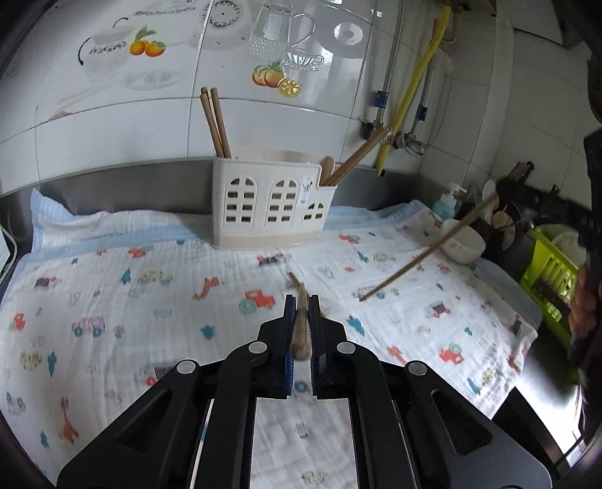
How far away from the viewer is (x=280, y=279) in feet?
1.019

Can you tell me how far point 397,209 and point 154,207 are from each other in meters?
0.566

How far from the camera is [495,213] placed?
496 millimetres

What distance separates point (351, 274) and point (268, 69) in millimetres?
381

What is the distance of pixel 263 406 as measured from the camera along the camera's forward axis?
167mm

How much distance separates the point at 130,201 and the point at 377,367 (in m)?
0.426

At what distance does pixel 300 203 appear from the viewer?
348 millimetres

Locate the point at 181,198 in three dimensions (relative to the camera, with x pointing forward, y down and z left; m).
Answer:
(0.365, -0.079, 0.216)

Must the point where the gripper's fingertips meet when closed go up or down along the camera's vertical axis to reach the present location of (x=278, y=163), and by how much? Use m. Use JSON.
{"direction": "up", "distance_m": 0.139}

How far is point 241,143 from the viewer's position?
38.6cm

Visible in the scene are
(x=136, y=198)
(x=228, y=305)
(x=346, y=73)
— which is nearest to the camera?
(x=228, y=305)

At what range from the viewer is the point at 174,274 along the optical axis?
0.274 meters

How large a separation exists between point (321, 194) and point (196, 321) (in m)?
0.255

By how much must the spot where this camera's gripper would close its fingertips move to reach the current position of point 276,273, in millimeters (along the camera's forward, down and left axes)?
(190, 7, 37)

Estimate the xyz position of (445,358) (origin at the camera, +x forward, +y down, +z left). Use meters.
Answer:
(0.238, 0.152, -0.188)

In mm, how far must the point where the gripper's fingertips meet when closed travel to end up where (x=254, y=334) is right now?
130

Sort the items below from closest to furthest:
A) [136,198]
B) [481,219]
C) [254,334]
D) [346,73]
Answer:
[254,334], [136,198], [346,73], [481,219]

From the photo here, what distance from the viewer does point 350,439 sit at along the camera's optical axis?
149 millimetres

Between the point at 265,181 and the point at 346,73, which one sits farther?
the point at 346,73

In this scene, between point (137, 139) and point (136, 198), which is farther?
point (136, 198)

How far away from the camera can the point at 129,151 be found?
0.947 ft

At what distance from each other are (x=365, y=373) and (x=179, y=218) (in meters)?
0.382

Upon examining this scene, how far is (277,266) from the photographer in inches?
13.11

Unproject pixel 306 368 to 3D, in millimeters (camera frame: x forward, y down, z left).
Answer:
(209, 125, -3)

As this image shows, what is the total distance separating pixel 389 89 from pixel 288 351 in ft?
1.933

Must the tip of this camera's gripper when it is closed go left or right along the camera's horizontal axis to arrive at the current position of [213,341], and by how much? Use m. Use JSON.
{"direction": "left", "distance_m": 0.093}

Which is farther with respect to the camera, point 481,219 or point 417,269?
point 481,219
